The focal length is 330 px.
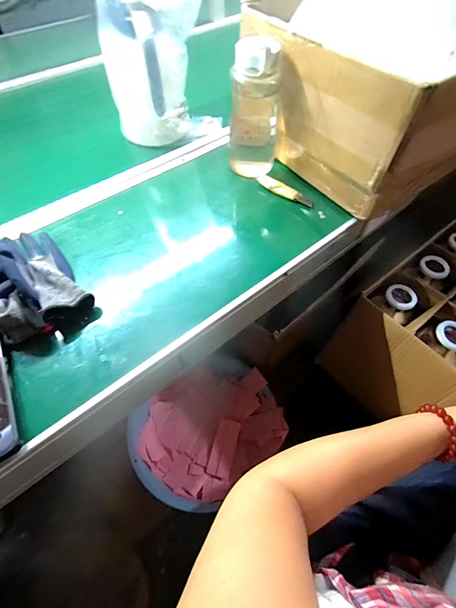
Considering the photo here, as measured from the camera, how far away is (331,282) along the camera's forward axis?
36.41 inches

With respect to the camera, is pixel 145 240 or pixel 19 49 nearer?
pixel 145 240

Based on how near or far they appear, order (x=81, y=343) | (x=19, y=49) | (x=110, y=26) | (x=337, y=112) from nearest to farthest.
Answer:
1. (x=81, y=343)
2. (x=337, y=112)
3. (x=110, y=26)
4. (x=19, y=49)

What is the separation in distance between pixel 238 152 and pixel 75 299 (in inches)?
15.93

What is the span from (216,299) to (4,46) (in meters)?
1.215

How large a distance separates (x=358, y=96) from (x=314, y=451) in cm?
45.6

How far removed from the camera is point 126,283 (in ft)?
1.673

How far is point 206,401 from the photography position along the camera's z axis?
2.801 ft

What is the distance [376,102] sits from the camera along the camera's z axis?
434 millimetres

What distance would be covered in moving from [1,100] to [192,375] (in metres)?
0.755

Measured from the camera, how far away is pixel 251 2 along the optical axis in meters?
0.557

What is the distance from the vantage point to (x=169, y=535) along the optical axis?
3.012 ft

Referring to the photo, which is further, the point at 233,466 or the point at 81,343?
the point at 233,466

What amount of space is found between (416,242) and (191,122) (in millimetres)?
628

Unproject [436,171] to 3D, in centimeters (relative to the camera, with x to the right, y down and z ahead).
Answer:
(43.4, -27.5, 68.7)

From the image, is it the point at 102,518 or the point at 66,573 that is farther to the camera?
the point at 102,518

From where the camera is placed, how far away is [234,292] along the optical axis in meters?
0.501

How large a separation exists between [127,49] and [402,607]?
0.772m

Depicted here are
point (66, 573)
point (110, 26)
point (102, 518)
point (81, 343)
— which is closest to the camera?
point (81, 343)

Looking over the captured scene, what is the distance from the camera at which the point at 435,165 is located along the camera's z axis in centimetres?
68.3

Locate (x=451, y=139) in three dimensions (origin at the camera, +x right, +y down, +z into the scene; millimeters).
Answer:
(435, -319, 641)

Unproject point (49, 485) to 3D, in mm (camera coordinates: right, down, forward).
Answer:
(-457, 464, 844)

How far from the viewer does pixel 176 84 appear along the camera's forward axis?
2.038 ft
